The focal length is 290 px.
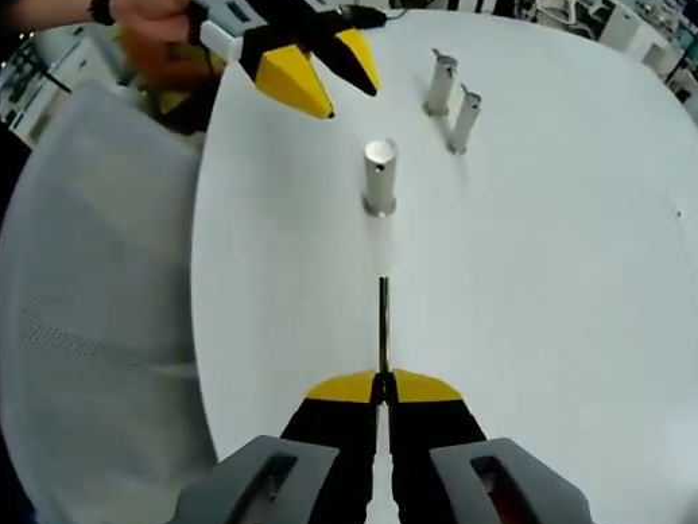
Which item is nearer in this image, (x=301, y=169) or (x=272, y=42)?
(x=272, y=42)

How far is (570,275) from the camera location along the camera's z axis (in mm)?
184

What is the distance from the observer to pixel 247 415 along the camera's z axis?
0.173 meters

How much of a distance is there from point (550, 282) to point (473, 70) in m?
0.275

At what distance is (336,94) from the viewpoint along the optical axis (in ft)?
0.878

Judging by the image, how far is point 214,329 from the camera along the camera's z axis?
7.71 inches

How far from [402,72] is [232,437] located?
395 mm

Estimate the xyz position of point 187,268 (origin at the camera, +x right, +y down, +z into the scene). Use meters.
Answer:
(-0.149, 0.008, 0.233)

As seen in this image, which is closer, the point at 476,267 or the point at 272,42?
the point at 272,42

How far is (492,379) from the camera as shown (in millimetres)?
168

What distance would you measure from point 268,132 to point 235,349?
0.202 metres

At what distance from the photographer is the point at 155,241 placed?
21.1 centimetres

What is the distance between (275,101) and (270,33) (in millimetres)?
172

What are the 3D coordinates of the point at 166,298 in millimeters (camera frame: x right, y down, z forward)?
(-158, 33, 209)

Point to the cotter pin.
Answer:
(384, 323)

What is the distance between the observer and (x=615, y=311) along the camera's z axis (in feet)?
0.550

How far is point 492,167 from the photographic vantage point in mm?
223

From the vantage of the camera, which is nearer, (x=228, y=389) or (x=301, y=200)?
(x=228, y=389)
